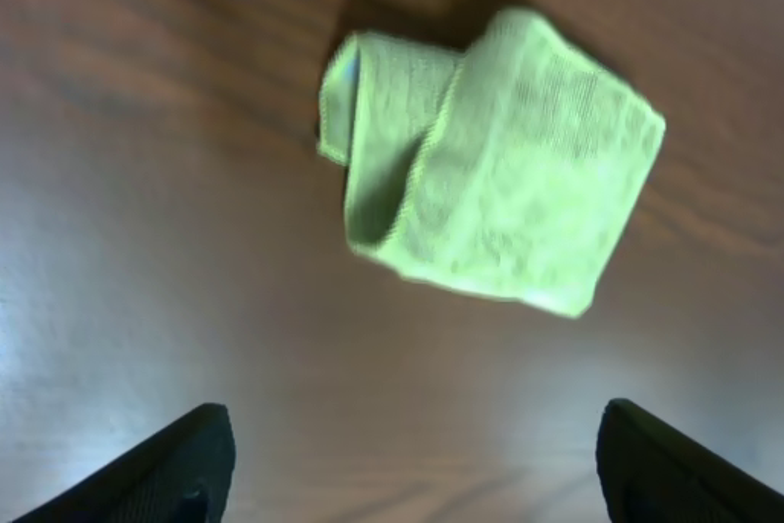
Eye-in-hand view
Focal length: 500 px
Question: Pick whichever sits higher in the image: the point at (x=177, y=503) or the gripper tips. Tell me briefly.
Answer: In the image, the gripper tips appear higher than the point at (x=177, y=503).

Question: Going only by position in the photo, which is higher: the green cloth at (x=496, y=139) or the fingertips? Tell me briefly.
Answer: The green cloth at (x=496, y=139) is higher in the photo.

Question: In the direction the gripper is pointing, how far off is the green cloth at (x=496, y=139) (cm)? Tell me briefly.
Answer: About 13.2 centimeters.

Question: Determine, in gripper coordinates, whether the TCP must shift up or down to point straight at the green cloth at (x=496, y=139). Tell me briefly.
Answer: Shift up.

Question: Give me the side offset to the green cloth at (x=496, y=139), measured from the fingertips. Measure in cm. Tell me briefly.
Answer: Maybe 3.7 centimeters right.

